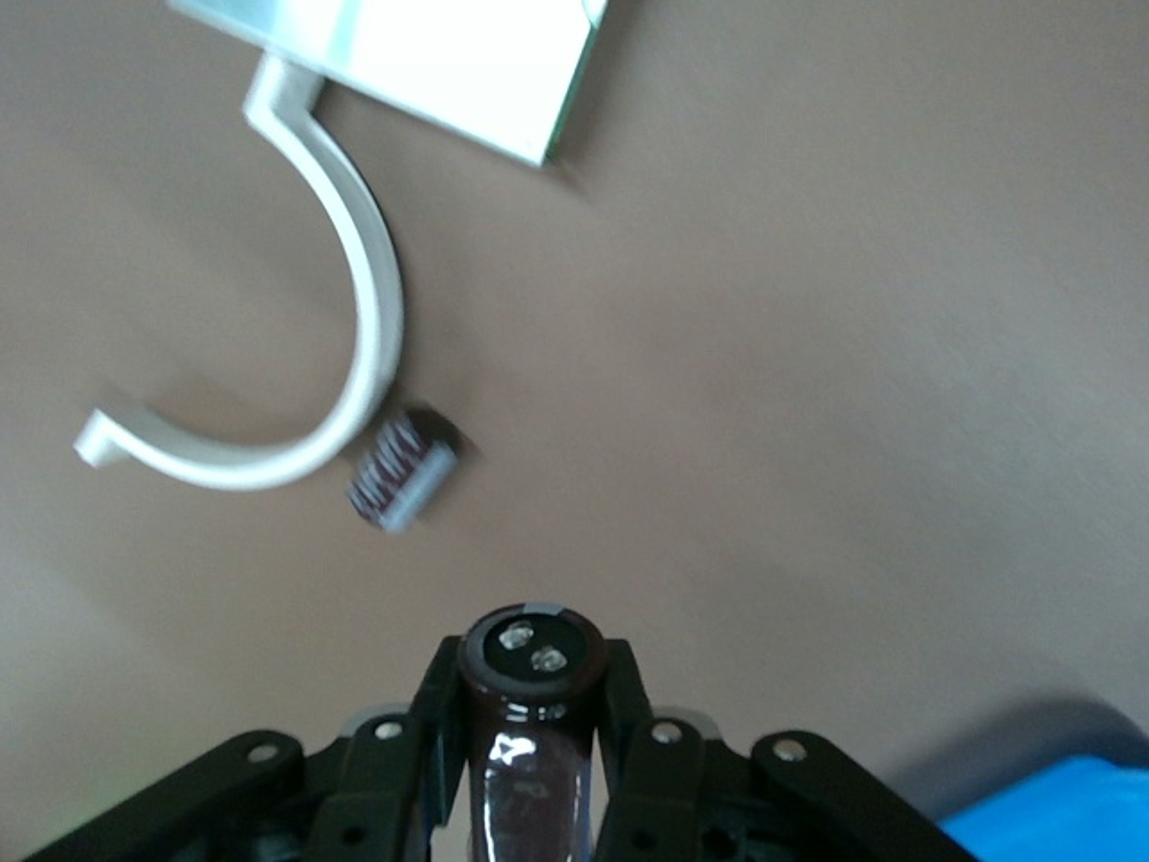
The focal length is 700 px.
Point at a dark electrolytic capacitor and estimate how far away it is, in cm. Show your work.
Location: (413, 453)
Endpoints: (365, 517), (441, 417)
Size in the image = √((441 - 365)² + (517 - 417)²) = 126 px
True size ≈ 5.2 cm
Distance from the camera = focal length × true size / size in the image = 700 × 5.2 / 126 = 28.9 cm
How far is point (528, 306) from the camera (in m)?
0.273
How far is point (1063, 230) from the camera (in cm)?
23.4
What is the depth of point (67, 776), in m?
0.430
